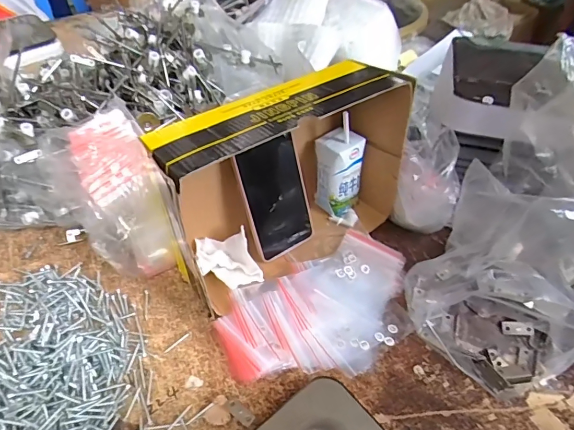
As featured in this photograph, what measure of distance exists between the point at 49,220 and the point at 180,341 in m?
0.24

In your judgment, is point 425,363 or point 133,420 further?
point 425,363

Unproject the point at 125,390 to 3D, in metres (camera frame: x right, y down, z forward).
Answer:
(-0.155, 0.168, 0.370)

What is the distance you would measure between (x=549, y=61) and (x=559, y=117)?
0.10m

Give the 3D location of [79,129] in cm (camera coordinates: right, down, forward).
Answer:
(-24.4, -10.1, 45.0)

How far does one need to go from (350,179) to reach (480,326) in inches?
8.48

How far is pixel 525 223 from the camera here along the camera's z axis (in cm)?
39.4

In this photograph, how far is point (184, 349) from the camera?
40.8cm

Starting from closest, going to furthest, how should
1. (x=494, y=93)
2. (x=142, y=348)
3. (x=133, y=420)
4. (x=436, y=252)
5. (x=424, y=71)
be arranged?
(x=133, y=420)
(x=142, y=348)
(x=494, y=93)
(x=436, y=252)
(x=424, y=71)

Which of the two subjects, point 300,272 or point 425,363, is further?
point 300,272

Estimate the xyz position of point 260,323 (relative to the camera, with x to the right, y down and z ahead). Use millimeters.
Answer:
(-27, 111, 408)

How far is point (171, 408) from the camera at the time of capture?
368mm

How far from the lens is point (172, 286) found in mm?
458

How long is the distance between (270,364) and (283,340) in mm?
28

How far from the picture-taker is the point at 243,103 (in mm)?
395

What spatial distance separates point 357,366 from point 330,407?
7.0cm

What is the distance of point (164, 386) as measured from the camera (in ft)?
1.25

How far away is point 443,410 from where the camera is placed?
0.39 meters

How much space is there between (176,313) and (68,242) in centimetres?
18.3

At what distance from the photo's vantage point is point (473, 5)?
185.0 cm

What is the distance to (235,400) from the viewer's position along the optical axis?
0.38 metres

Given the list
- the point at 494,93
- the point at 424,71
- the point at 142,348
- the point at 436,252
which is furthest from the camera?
the point at 424,71

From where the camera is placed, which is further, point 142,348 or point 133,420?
point 142,348
